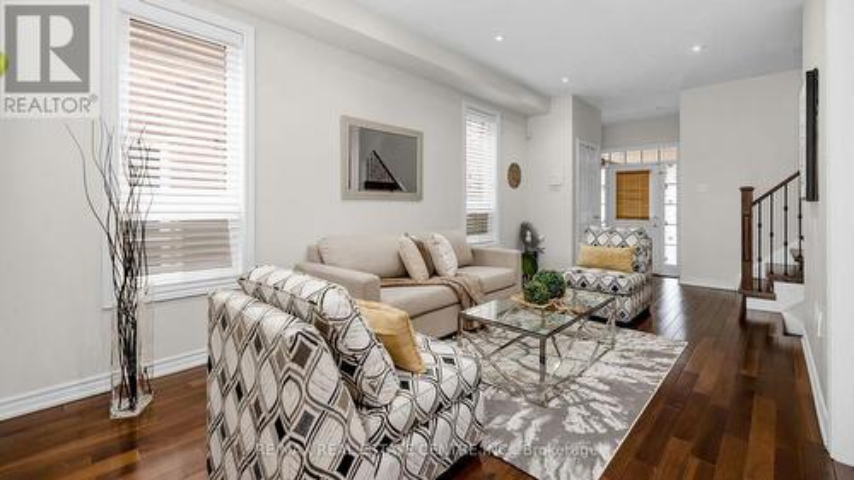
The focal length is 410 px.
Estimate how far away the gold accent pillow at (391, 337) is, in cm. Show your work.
Edge pixels: (371, 300), (420, 373)
Physical size ≈ 33.9 cm
Size in pixels = √((420 − 371)² + (373 − 300)²) = 88 px
Distance = focal length × physical size / size in pixels = 410 × 33.9 / 88 = 157.9 cm
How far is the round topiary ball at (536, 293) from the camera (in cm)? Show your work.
Edge pixels: (522, 292), (550, 292)
Physical size ≈ 18.8 cm
Size in pixels = 550 − 522 = 28 px
Distance = focal length × physical size / size in pixels = 410 × 18.8 / 28 = 275.3 cm
